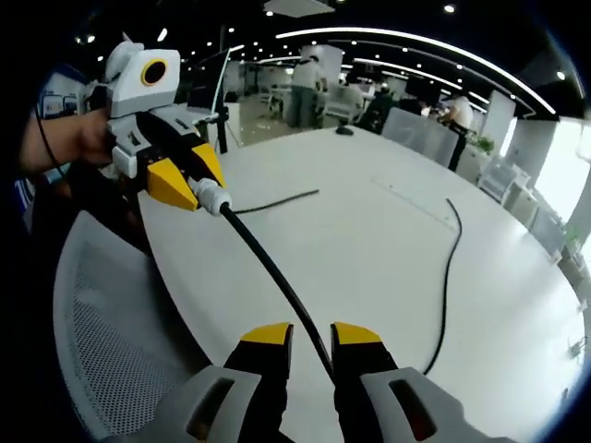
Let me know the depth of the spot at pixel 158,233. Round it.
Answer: approximately 33 cm
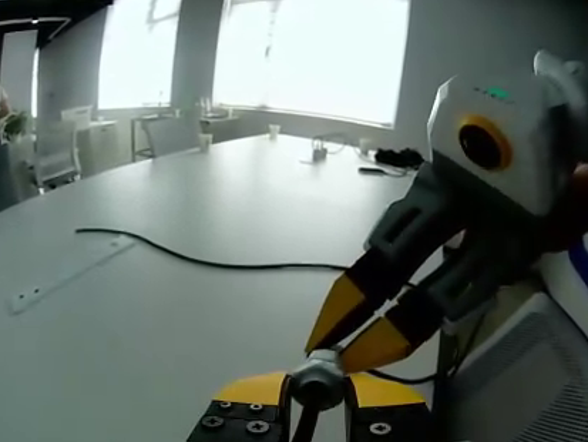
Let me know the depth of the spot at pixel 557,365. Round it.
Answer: approximately 17 cm
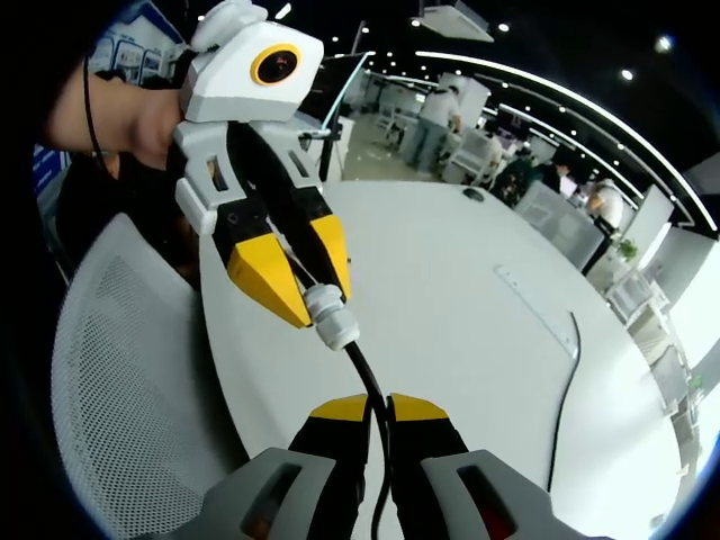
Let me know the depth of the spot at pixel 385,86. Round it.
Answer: approximately 421 cm
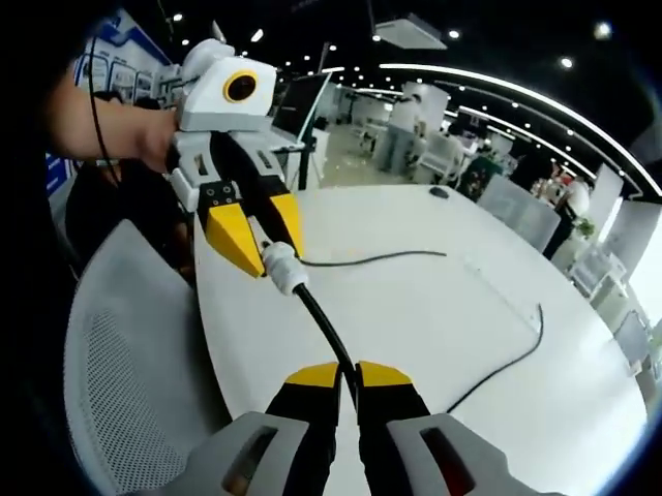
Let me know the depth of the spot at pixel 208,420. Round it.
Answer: approximately 17 cm
